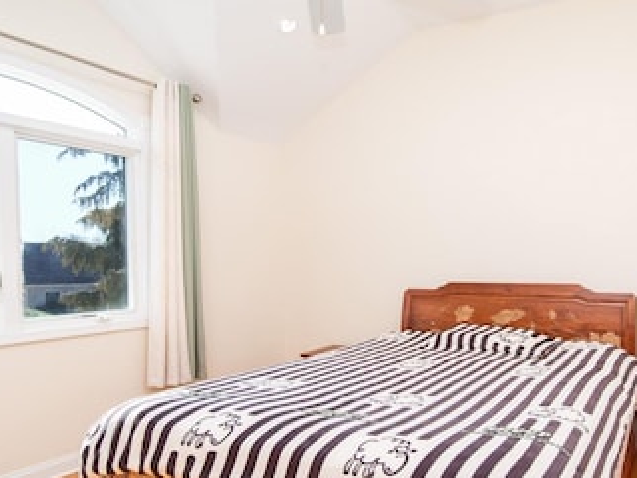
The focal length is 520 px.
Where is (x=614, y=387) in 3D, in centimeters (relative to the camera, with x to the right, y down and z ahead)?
(146, 73, 230)

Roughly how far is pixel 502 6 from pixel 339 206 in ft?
6.65

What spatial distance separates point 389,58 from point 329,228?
1.51 m

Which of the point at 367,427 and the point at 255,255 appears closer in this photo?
the point at 367,427

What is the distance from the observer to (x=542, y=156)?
3.59 m

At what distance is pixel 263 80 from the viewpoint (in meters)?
4.28

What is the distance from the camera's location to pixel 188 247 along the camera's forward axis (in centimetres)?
405

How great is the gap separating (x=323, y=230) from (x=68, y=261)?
192cm

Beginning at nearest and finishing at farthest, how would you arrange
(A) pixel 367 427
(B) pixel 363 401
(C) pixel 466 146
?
1. (A) pixel 367 427
2. (B) pixel 363 401
3. (C) pixel 466 146

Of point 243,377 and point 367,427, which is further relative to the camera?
point 243,377

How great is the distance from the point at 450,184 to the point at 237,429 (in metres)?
2.78

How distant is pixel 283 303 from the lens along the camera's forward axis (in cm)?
499

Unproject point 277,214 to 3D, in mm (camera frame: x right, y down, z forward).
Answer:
(-318, -208, 5006)

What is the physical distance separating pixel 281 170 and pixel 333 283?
117 cm

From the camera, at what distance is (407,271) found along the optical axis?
13.9 feet

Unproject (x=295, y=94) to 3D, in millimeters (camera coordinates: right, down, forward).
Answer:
(-133, -1166, 4546)

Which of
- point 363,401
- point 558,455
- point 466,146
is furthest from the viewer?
point 466,146

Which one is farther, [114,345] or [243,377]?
[114,345]

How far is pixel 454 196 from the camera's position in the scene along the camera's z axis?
13.2 ft

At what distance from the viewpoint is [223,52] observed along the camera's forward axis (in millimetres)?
3908

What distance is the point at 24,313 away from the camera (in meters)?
3.49

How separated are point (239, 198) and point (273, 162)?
553 mm

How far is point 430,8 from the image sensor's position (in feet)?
12.9
